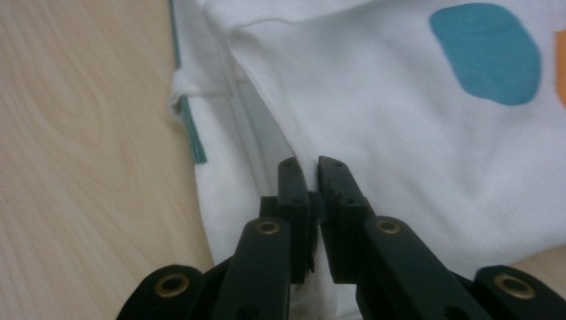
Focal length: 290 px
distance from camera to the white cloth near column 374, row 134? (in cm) about 16.6 cm
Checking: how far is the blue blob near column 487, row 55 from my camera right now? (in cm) about 19.7 cm
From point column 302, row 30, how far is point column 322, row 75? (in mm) about 34 mm
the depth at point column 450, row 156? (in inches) about 6.5 in
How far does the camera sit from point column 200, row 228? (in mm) about 129 mm
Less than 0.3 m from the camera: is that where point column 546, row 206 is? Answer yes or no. yes
